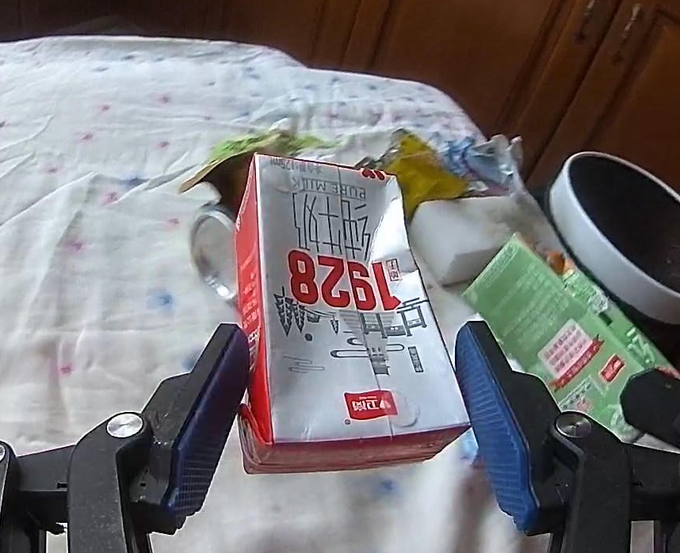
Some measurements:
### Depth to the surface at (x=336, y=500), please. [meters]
0.203 m

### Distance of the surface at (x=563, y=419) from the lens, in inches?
3.2 in

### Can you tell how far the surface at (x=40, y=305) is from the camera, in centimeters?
22.1 cm

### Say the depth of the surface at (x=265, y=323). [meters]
0.108 m

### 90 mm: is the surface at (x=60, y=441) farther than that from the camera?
yes

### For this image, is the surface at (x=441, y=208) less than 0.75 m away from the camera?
yes

